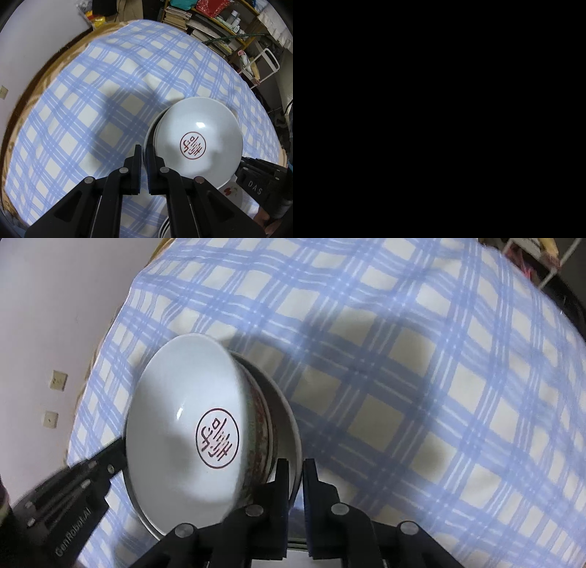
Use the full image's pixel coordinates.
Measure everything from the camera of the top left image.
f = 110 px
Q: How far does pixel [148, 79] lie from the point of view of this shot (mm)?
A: 193 mm
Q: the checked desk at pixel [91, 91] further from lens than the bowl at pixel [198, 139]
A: yes
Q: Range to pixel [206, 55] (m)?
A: 0.251 m
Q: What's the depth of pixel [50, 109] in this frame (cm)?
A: 16.6 cm
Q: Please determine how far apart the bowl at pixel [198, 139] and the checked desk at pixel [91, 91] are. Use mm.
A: 189 mm
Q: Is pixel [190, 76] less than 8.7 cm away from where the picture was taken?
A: no
